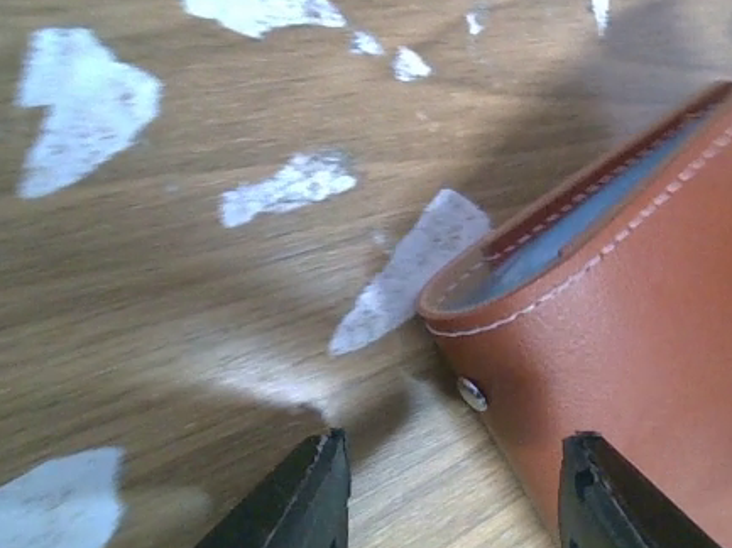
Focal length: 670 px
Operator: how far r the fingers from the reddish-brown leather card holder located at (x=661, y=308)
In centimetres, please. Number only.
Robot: 4.2
